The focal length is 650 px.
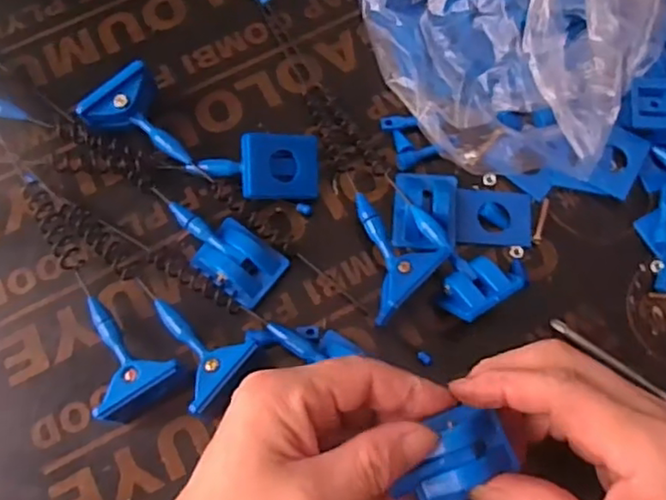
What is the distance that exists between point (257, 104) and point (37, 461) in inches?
8.96

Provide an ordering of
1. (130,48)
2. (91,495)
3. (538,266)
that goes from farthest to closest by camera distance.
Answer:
(130,48) → (538,266) → (91,495)

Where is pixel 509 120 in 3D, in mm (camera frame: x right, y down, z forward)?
(101, -74, 372)

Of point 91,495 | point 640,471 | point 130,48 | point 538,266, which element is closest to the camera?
point 640,471

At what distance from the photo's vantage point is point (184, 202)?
0.368m

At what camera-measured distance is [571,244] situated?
358 mm

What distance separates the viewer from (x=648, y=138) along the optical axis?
14.67 inches

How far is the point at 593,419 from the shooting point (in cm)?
24.0

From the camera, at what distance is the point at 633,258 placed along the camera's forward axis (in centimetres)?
35.4

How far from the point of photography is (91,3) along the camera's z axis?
41.9 centimetres

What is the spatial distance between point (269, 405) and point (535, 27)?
247 mm

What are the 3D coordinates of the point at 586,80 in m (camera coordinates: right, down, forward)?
(0.132, -0.088, 0.337)

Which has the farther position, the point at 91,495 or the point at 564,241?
the point at 564,241

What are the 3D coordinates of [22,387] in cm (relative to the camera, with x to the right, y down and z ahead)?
(-16.1, 7.1, 33.8)

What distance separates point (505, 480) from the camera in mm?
257

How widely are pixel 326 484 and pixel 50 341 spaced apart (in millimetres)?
189

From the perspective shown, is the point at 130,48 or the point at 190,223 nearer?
the point at 190,223

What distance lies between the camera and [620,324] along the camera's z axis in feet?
1.126

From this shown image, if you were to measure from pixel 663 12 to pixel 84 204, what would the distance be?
1.132 ft

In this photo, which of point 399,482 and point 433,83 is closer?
point 399,482

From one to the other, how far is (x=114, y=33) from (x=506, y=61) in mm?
241

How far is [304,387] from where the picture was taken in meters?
0.248

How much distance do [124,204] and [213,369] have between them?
12.0 centimetres
